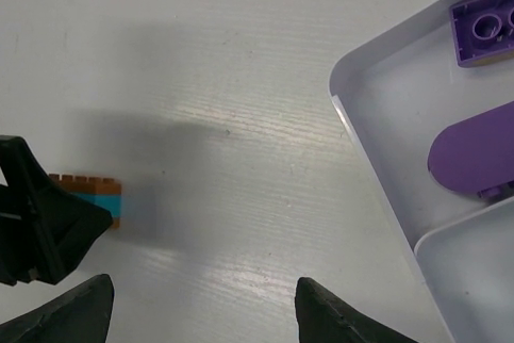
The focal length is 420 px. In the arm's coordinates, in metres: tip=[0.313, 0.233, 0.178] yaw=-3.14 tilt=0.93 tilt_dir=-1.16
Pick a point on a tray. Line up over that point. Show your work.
Tray: at (384, 109)
Going straight down, the gripper lands at: (316, 251)
Offset right in the image ≈ 0.043 m
Offset up in the image ≈ 0.091 m
Image right, in the arm's axes = (cos(yaw), sin(yaw)) = (cos(-3.14), sin(-3.14)) = (-1.000, -0.002)
Image up, in the arm's axes = (-sin(yaw), cos(yaw)) = (0.002, -1.000)
Move = offset right * image right + offset up * image up = 0.043 * (-1.000, -0.002) + 0.091 * (0.002, -1.000) = (-0.043, -0.091) m
Goal = tip + move = (0.313, 0.233) + (-0.043, -0.091) = (0.270, 0.142) m
Length of the move = sqrt((-0.043)^2 + (-0.091)^2) = 0.101 m
Lined up already (within 0.02 m)? 0.101 >= 0.02, so no
